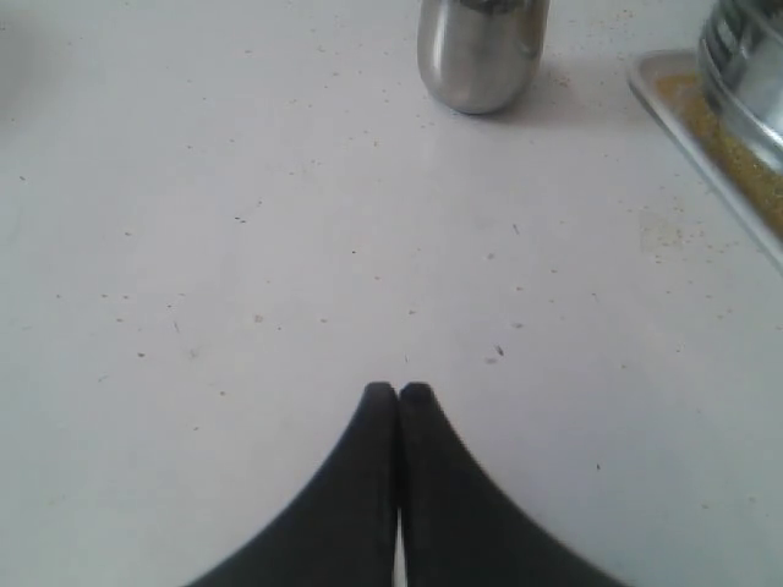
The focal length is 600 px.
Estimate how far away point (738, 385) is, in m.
0.26
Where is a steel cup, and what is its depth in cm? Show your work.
Location: (480, 50)
Edge pixels: (417, 57), (540, 57)
Size in pixels = 540 - 417 = 123 px
Actual size ≈ 7.4 cm
Distance = focal length · actual size / size in pixels = 600 · 7.4 / 123 = 36.1 cm
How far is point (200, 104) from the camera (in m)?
0.38
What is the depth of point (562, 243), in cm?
31.4
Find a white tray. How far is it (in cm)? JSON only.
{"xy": [685, 103], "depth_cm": 38.3}
